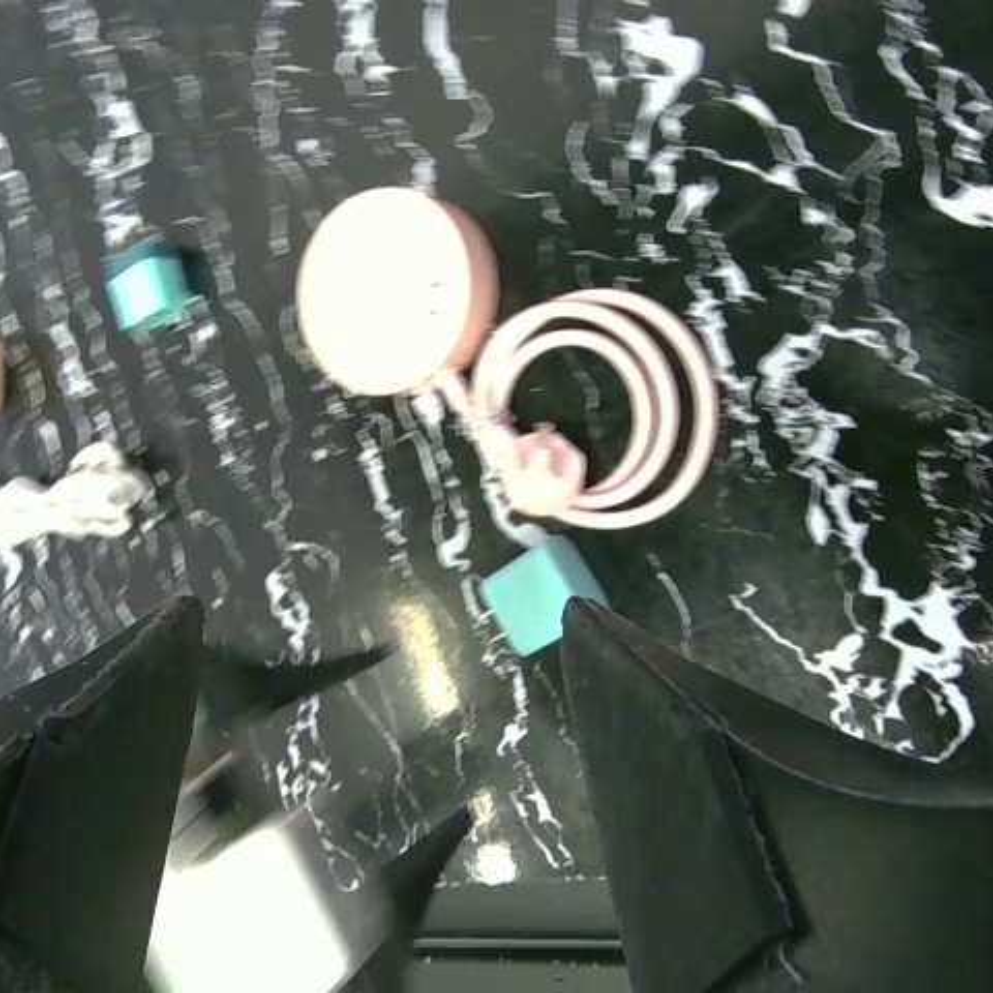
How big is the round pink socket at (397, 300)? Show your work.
Physical size ~ 9.9 cm
Edge pixels: (397, 187), (397, 394)
Size in the image = 394 - 187 = 207 px
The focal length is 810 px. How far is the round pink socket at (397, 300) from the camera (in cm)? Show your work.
Depth = focal length * physical size / size in the image = 810 * 9.9 / 207 = 38.7 cm
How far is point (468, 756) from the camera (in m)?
0.440
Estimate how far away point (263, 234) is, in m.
0.478
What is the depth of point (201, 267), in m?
0.512
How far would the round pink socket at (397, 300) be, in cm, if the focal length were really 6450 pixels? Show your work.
Depth = focal length * physical size / size in the image = 6450 * 9.9 / 207 = 308.5 cm
